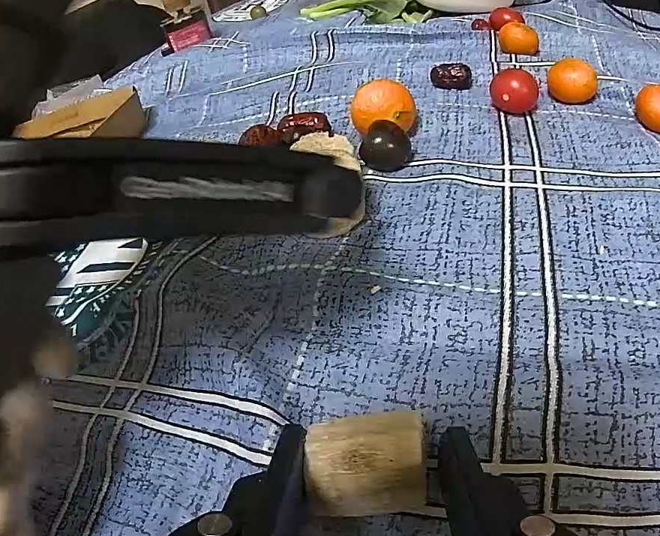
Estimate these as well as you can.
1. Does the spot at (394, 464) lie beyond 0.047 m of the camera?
yes
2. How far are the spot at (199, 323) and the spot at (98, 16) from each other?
roughly 141.0 cm
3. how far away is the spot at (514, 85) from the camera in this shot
roughly 23.9 cm
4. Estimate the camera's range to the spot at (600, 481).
roughly 10.1 cm
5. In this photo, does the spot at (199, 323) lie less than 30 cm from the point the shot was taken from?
yes
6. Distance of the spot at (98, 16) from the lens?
roughly 112.9 cm
